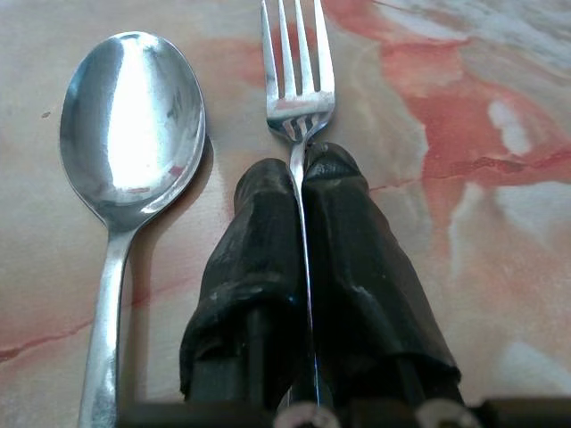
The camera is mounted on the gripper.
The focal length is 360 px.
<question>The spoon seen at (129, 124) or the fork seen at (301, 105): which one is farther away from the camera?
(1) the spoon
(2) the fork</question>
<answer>2</answer>
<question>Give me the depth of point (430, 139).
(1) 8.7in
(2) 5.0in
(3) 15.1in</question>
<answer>2</answer>
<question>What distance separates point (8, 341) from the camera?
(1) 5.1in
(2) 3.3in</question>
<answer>2</answer>
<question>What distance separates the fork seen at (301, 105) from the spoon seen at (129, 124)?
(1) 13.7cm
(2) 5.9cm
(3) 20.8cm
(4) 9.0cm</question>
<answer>2</answer>
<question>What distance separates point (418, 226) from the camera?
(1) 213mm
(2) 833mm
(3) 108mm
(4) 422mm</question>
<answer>3</answer>
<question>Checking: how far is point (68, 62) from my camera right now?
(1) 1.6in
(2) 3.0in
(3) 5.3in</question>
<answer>3</answer>
